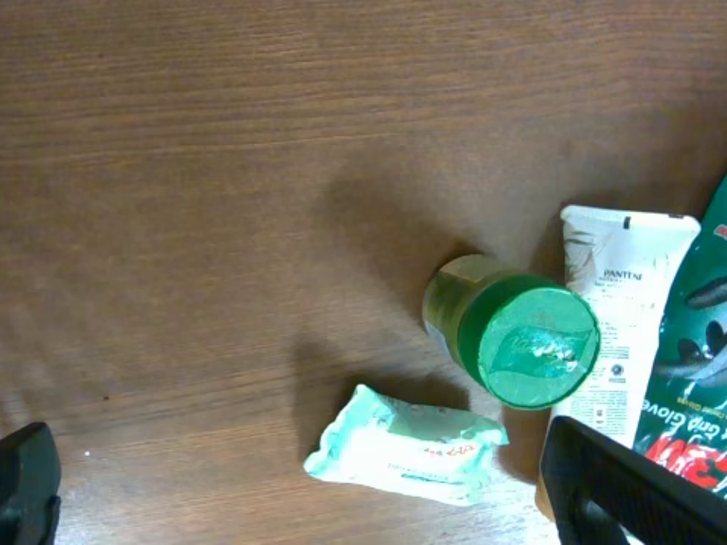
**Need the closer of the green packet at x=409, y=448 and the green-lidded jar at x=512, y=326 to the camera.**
the green-lidded jar

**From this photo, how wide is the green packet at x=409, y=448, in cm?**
~5.6 centimetres

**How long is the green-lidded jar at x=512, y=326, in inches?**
~3.9 inches

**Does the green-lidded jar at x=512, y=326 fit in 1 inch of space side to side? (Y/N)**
N

